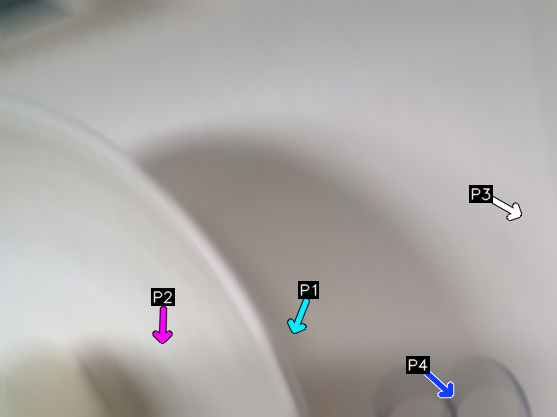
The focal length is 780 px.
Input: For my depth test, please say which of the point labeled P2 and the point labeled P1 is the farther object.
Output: the point labeled P1
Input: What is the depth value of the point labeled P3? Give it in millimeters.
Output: about 191 mm
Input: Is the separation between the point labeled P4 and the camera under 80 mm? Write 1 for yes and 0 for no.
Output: 0
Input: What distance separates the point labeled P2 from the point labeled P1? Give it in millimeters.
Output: about 47 mm
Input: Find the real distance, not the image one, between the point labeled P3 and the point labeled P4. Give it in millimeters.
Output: about 50 mm
